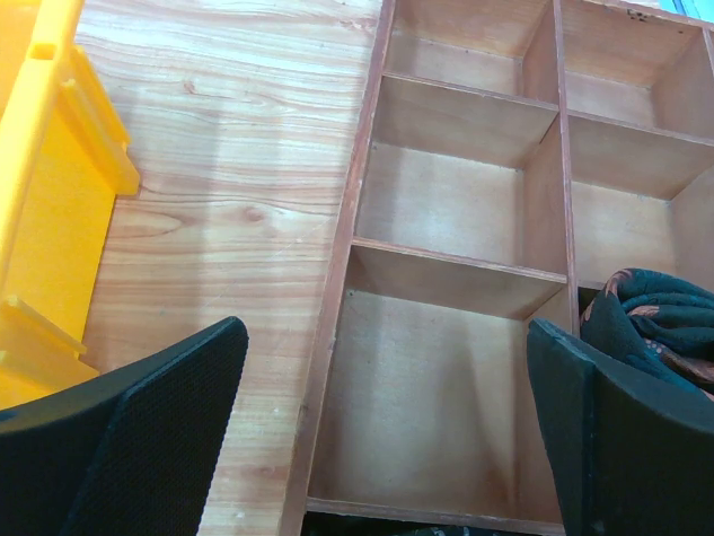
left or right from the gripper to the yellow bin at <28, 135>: Left.
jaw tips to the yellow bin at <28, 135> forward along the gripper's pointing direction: 3.6 cm.
